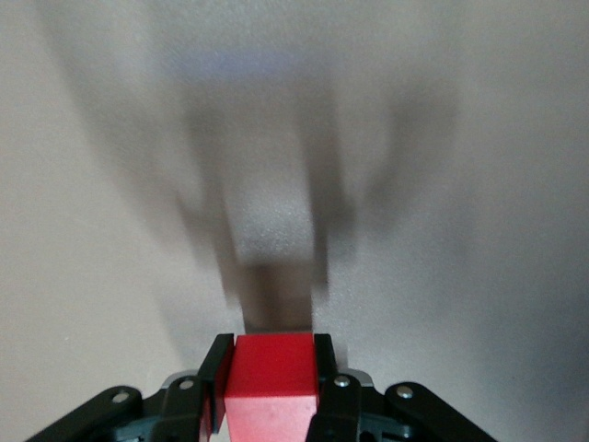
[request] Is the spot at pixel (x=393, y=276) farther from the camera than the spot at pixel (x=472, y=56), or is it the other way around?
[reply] Looks like the spot at pixel (x=393, y=276).
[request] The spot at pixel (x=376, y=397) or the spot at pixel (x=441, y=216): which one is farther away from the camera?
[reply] The spot at pixel (x=441, y=216) sits farther back.
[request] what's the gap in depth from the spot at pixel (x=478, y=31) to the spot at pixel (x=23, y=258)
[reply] 38 millimeters more distance.
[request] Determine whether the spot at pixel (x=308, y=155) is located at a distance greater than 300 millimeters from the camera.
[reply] No.
